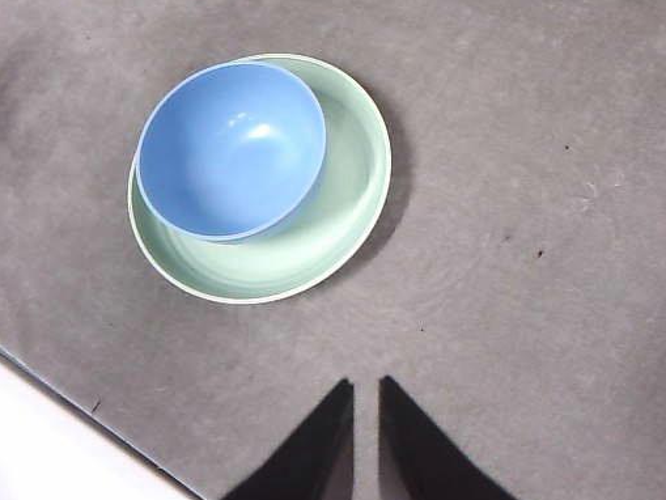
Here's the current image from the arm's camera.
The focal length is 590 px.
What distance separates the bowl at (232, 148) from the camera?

Approx. 466 millimeters

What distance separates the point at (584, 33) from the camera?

Approx. 445 millimeters

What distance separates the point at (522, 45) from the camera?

Approx. 453 millimeters

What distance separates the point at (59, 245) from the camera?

Approx. 487 millimeters

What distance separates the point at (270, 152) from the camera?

Approx. 462 millimeters

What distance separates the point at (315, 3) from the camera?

Approx. 511 millimeters

